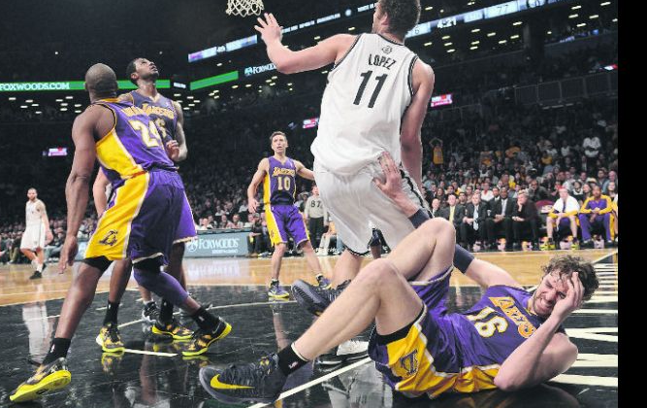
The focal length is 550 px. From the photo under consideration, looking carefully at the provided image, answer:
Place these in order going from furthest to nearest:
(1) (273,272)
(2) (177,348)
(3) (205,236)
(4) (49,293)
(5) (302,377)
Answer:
(3) (205,236)
(4) (49,293)
(1) (273,272)
(2) (177,348)
(5) (302,377)

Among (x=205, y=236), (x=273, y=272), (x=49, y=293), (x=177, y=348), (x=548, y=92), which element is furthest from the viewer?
(x=548, y=92)

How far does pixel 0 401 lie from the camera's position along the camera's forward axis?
106 inches

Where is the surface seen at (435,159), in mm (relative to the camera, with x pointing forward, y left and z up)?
(19201, -3896, 1545)

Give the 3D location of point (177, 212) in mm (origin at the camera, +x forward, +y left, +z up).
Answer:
(3826, 1037, -58)

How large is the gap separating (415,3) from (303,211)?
12328 mm

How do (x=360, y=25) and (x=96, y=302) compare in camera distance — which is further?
(x=360, y=25)

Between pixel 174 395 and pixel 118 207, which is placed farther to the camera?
pixel 118 207

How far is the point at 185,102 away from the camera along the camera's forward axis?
33.3m

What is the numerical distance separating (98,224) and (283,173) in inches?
149

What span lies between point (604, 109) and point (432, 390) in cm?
1957

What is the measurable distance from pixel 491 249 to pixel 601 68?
12375 millimetres

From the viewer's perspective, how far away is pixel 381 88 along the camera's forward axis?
3068 millimetres

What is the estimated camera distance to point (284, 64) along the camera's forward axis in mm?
3112

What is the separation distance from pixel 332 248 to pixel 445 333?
11.9 metres

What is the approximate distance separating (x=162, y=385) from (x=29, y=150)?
107ft

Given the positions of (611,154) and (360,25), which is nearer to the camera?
(611,154)

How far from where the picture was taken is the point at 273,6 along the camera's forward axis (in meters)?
26.6

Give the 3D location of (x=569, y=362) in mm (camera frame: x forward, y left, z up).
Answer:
(2504, -1110, -715)

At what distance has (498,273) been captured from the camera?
9.56 ft

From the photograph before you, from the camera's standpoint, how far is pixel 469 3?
75.5ft

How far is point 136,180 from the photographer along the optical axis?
3.61 meters

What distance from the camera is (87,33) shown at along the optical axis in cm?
2882
